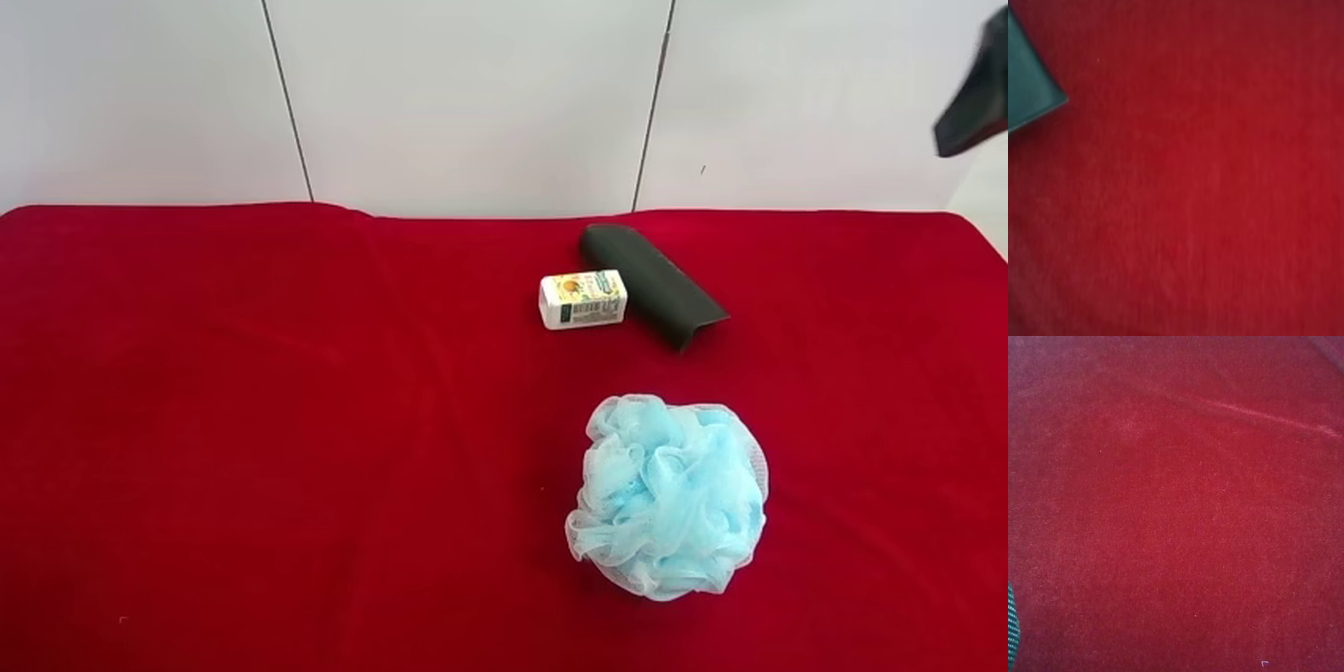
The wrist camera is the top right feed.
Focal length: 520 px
Along the camera's viewing axis, the spot at pixel <1131, 106> is forty centimetres out.
The Euclidean distance from the spot at pixel <1284, 312> to the spot at pixel <1250, 176> measures ten centimetres.
Along the camera's viewing axis, the spot at pixel <1086, 53> is forty-one centimetres out.
